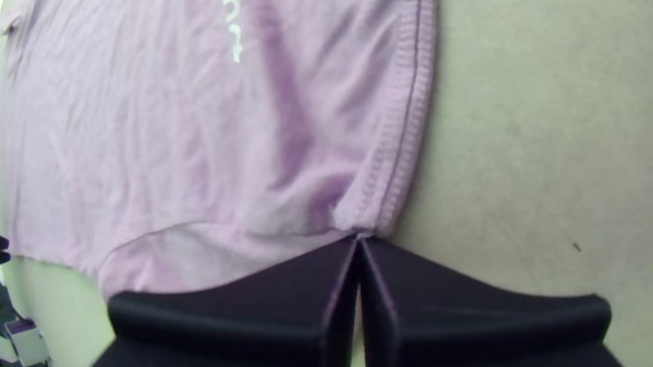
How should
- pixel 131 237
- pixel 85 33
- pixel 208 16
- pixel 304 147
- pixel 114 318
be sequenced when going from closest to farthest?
pixel 114 318 < pixel 304 147 < pixel 208 16 < pixel 131 237 < pixel 85 33

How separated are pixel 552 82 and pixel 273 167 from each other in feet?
0.307

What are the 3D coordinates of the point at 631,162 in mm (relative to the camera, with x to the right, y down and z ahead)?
(88, -4, 76)

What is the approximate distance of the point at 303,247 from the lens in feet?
0.402

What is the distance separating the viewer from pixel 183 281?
0.527ft

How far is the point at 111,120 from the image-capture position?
0.609 feet

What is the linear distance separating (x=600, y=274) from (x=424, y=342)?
0.086 m

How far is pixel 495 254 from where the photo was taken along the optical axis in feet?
0.325

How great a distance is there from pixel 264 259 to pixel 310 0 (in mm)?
97

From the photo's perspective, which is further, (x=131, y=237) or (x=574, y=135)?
(x=131, y=237)

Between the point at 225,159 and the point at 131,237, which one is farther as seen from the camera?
the point at 131,237

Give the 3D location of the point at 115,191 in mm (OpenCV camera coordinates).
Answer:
(-127, 8, 189)

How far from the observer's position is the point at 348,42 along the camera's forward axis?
11.3cm

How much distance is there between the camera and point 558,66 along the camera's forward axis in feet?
0.274

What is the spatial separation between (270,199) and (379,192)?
3.8cm

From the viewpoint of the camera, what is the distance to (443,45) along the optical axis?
9.9 centimetres

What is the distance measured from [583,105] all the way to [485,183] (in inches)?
1.52

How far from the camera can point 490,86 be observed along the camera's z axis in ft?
0.309

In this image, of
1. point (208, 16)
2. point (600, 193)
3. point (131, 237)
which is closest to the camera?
point (600, 193)

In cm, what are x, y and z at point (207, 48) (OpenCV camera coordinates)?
(-5.3, -5.8, 14.3)

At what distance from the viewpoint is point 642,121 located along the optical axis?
0.239ft

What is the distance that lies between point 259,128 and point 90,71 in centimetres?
16.6

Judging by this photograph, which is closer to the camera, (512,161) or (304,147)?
(512,161)
